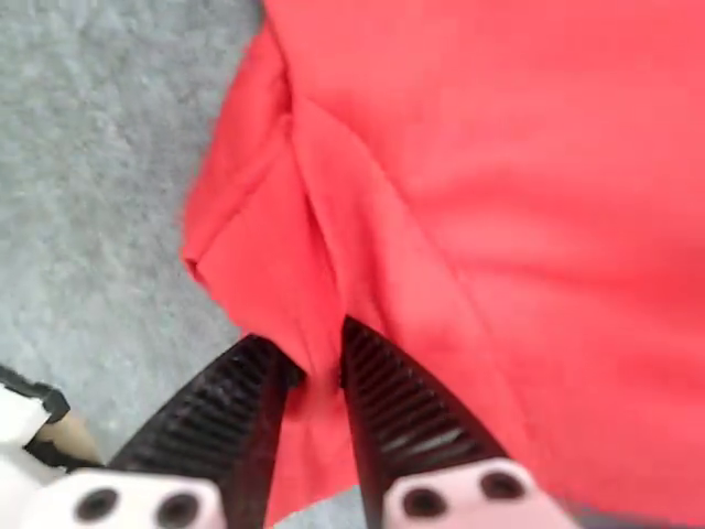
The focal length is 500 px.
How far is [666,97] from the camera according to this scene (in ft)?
0.354

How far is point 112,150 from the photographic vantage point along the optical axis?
0.131 meters

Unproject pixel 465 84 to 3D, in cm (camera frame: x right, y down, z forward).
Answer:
(2.6, -3.8, 10.9)

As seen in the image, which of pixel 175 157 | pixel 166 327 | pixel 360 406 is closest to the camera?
pixel 360 406

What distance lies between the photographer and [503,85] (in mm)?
109

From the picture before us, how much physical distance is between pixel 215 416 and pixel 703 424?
0.445 ft

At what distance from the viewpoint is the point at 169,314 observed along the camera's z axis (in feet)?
0.530

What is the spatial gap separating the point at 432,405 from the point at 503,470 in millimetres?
20

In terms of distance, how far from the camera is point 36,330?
0.576 ft

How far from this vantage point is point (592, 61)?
0.347 ft

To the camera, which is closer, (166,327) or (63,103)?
(63,103)

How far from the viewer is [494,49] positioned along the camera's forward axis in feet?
0.346

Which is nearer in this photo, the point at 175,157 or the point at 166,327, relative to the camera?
the point at 175,157

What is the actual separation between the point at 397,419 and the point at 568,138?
0.071 metres

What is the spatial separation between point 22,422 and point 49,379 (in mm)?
21

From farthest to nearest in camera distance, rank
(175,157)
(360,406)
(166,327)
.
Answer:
(166,327), (175,157), (360,406)

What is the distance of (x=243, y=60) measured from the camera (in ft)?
0.375

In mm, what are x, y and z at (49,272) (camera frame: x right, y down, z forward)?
(-94, 4, 159)

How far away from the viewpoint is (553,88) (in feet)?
0.353

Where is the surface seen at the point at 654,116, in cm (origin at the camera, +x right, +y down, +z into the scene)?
(6.7, -3.1, 11.0)

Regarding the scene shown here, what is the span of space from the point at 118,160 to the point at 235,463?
8.8 centimetres

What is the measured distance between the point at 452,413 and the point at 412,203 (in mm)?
54

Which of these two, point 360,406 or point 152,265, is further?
point 152,265
